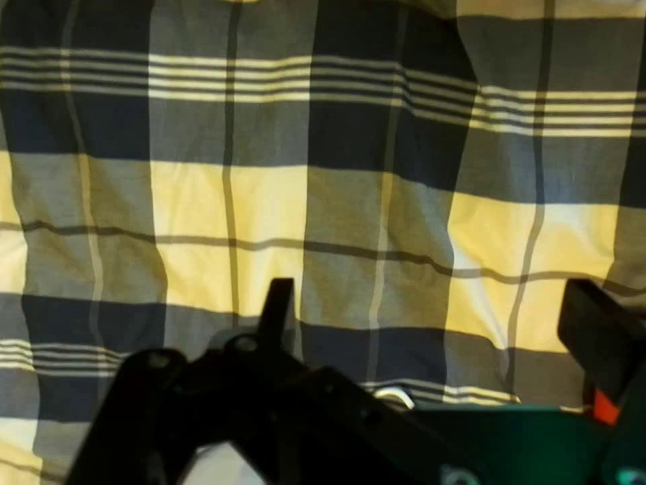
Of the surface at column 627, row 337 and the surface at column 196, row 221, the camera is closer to the surface at column 627, row 337.
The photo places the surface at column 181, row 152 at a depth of 488 mm.
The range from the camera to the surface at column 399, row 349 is 504 mm.
